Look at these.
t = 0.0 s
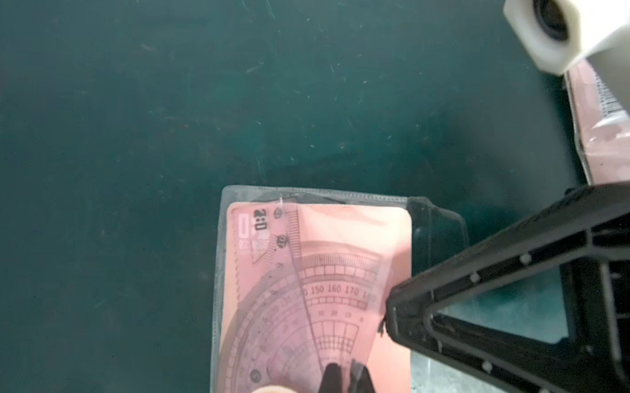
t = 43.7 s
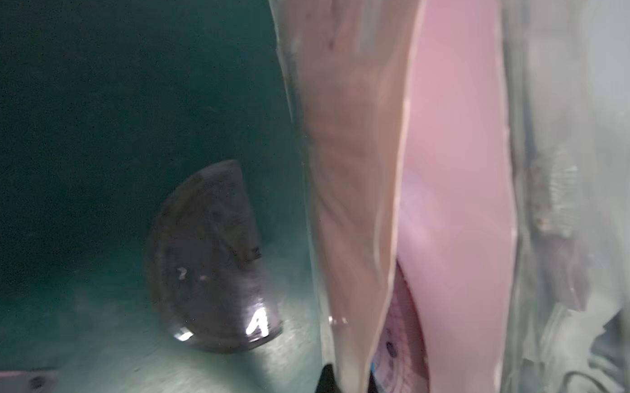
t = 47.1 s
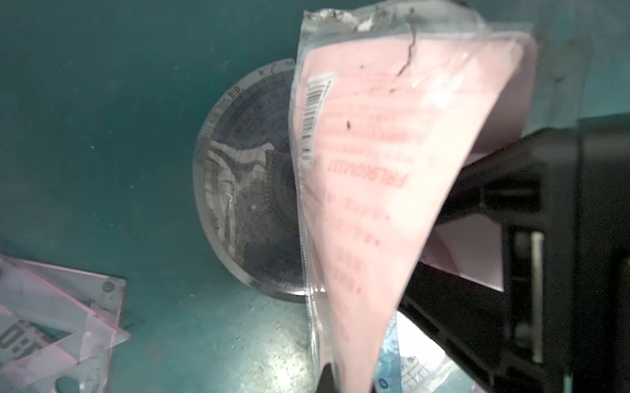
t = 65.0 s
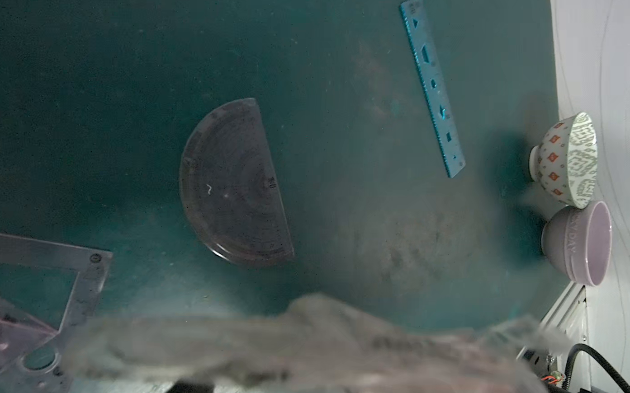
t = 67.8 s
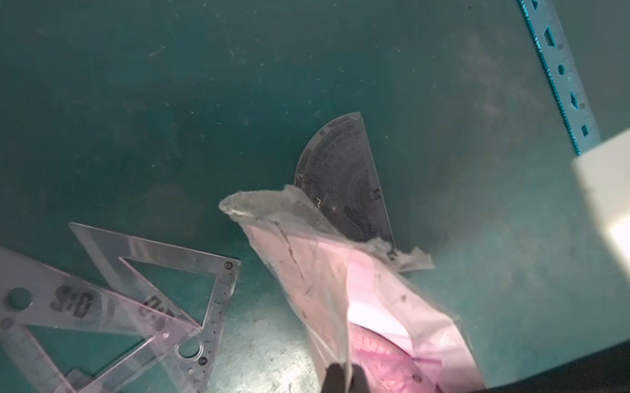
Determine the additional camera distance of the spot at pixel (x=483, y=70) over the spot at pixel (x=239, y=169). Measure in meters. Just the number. 0.040
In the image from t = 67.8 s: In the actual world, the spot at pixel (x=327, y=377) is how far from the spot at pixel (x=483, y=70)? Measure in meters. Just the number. 0.220
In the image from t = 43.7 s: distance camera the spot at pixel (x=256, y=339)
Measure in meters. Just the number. 0.170
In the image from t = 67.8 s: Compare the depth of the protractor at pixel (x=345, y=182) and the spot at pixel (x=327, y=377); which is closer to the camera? spot at pixel (x=327, y=377)
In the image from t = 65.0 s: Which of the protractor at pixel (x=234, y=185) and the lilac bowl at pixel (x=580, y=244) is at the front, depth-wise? protractor
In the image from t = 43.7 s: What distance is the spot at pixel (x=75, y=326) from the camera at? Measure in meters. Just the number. 0.127
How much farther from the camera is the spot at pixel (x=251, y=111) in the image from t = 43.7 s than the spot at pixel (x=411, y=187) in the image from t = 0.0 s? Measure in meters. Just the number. 0.035
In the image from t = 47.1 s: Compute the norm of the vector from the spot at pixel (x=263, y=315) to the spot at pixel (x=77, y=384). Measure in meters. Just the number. 0.078
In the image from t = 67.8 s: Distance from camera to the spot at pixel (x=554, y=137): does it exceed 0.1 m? Yes.
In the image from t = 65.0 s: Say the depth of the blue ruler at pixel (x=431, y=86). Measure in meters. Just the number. 0.285
